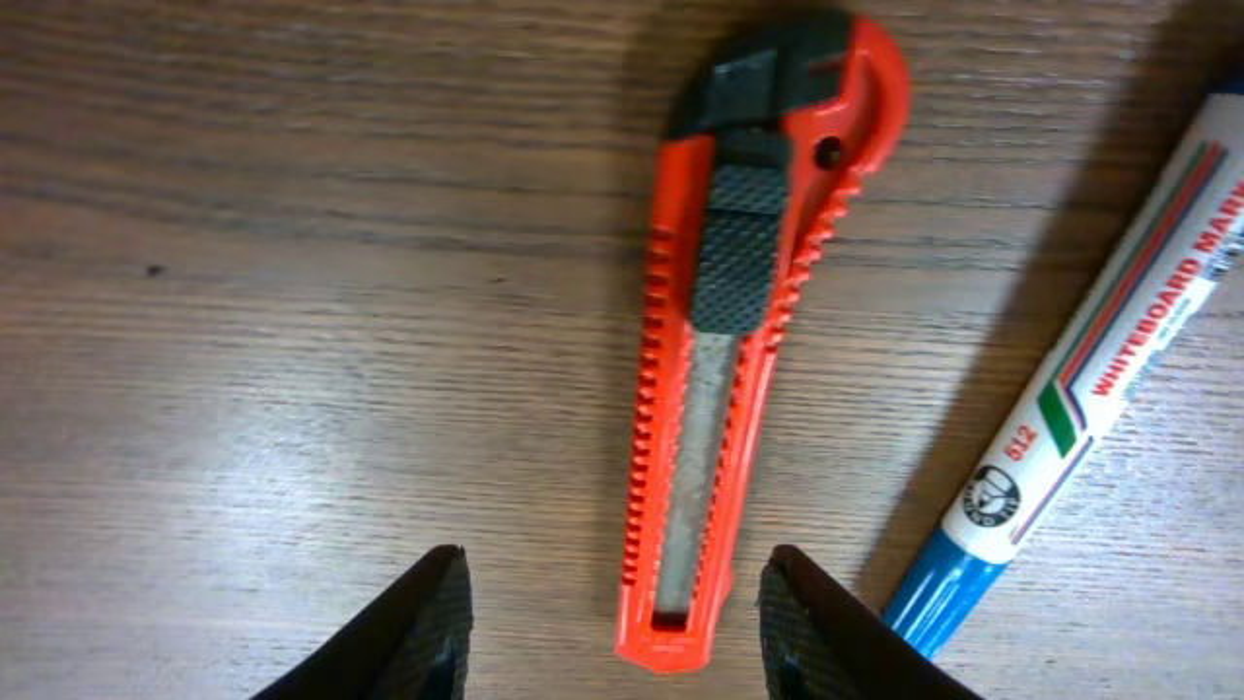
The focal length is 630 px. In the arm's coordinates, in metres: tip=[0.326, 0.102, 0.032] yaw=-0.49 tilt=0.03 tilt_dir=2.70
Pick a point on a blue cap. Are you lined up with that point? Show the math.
Blue cap: at (947, 580)
Spot straight below the gripper: (624, 440)
Offset right in the image ≈ 0.072 m
Offset up in the image ≈ -0.032 m
Image right, in the arm's axes = (cos(yaw), sin(yaw)) = (cos(-0.49), sin(-0.49)) = (0.882, -0.471)
Image up, in the arm's axes = (-sin(yaw), cos(yaw)) = (0.471, 0.882)
Move = offset right × image right + offset up × image up = 0.072 × (0.882, -0.471) + (-0.032) × (0.471, 0.882) = (0.048, -0.062) m
Target = tip + move = (0.326, 0.102) + (0.048, -0.062) = (0.374, 0.040) m
Distance to move = √(0.048² + (-0.062)²) = 0.078 m
Lined up (within 0.02 m)? 0.078 ≥ 0.02, so no
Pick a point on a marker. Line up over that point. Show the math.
Marker: at (1176, 251)
Spot straight below the gripper: (624, 440)
Offset right in the image ≈ 0.089 m
Offset up in the image ≈ 0.043 m
Image right, in the arm's axes = (cos(yaw), sin(yaw)) = (cos(-0.49), sin(-0.49)) = (0.882, -0.471)
Image up, in the arm's axes = (-sin(yaw), cos(yaw)) = (0.471, 0.882)
Move = offset right × image right + offset up × image up = 0.089 × (0.882, -0.471) + 0.043 × (0.471, 0.882) = (0.099, -0.004) m
Target = tip + move = (0.326, 0.102) + (0.099, -0.004) = (0.425, 0.098) m
Distance to move = √(0.099² + (-0.004)²) = 0.099 m
Lined up to begin with (within 0.02 m)? 0.099 ≥ 0.02, so no
